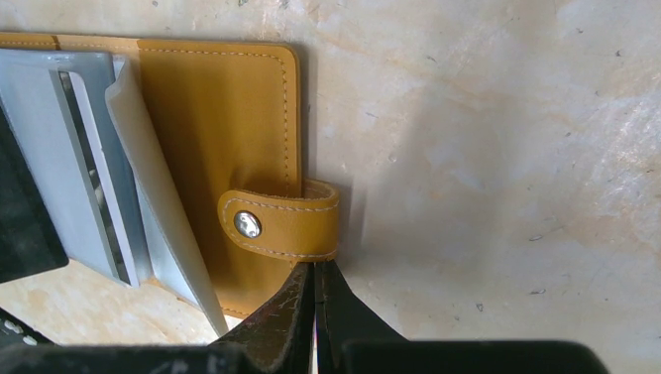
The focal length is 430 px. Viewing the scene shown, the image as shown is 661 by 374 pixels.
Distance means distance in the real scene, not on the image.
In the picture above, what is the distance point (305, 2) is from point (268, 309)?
0.084m

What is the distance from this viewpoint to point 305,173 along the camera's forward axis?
141mm

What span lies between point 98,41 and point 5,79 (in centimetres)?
4.7

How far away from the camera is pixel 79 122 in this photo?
0.157 metres

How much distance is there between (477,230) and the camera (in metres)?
0.125

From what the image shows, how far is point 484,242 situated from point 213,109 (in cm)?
9.5

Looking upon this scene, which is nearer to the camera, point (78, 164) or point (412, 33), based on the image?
point (412, 33)

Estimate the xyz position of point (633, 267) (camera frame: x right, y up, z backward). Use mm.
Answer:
(80, -21, -112)

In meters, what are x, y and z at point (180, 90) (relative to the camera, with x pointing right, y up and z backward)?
(-0.050, 0.032, -0.145)

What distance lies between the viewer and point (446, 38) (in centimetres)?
11.1

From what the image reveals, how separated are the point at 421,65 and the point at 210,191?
0.086 meters

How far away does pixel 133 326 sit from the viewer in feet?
0.700

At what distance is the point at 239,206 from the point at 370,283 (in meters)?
0.051

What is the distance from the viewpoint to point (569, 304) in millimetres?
122

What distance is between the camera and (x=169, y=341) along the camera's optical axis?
8.07 inches

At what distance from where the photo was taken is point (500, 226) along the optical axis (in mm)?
122

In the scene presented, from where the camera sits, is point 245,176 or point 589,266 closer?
point 589,266

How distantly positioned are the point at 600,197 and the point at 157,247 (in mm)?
153

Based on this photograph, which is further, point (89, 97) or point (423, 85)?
point (89, 97)

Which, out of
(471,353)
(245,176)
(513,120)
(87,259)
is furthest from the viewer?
(87,259)

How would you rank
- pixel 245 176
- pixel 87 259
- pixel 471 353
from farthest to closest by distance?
1. pixel 87 259
2. pixel 245 176
3. pixel 471 353

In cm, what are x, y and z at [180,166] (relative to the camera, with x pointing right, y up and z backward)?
(-5.5, 0.8, -15.8)

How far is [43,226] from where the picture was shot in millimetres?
190
